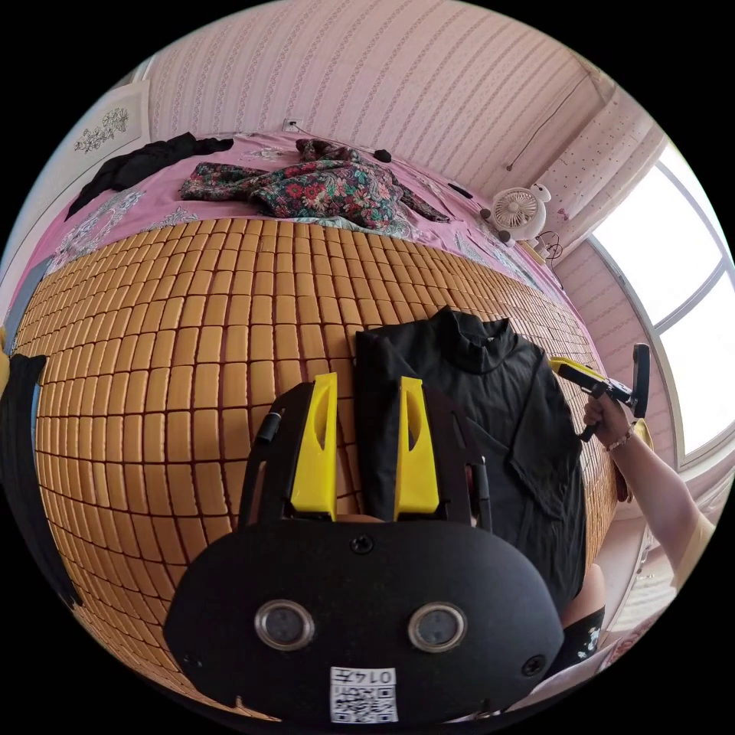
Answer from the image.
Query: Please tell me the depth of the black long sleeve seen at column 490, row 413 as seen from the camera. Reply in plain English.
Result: It's about 9.5 in away.
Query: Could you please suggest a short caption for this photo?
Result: Gripper over clothes on a bed
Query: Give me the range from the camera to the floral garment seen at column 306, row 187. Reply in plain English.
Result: 9.5 in, roughly.
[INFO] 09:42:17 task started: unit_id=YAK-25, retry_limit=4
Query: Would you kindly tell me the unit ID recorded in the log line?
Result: YAK-25
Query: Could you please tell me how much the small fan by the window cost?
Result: I can't tell its price from the photo.
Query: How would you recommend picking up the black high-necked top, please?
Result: Grip the fabric gently and lift slowly, avoiding snags.
